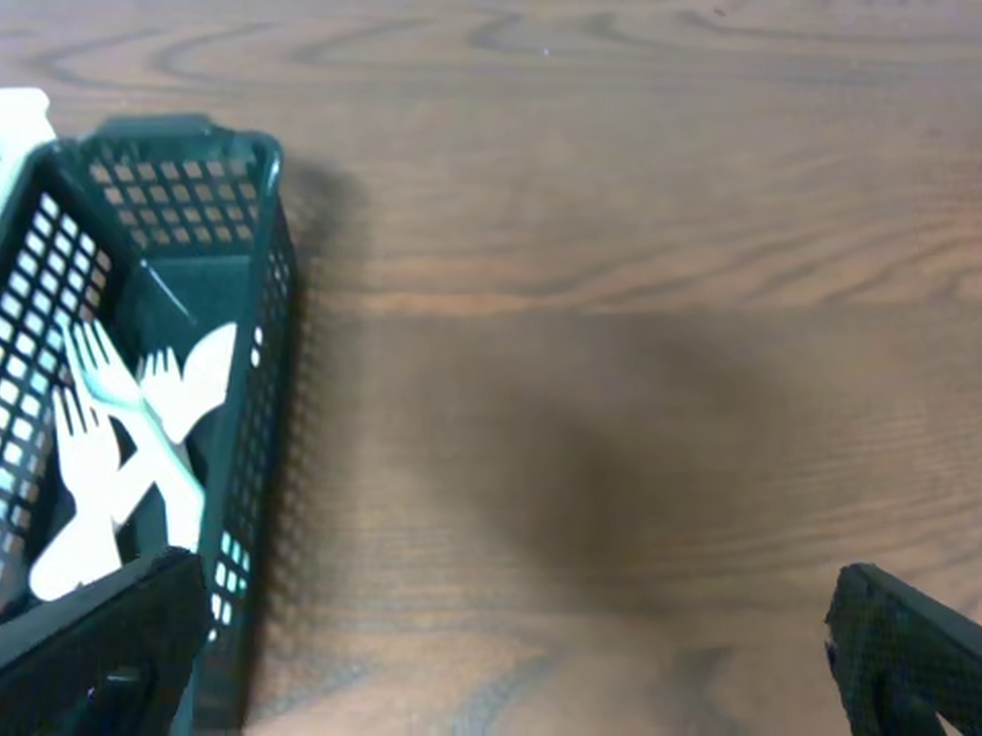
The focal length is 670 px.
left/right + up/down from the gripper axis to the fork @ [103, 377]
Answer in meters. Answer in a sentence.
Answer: The in-plane displacement from the gripper axis to the fork @ [103, 377] amounts to 0.207 m left and 0.071 m down.
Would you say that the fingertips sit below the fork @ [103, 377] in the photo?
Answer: Yes.
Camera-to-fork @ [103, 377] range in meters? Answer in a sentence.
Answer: The distance between the lens and the fork @ [103, 377] is 0.330 m.
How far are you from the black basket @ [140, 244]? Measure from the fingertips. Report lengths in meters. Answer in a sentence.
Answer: From the end effector fingertips to the black basket it is 0.375 m.
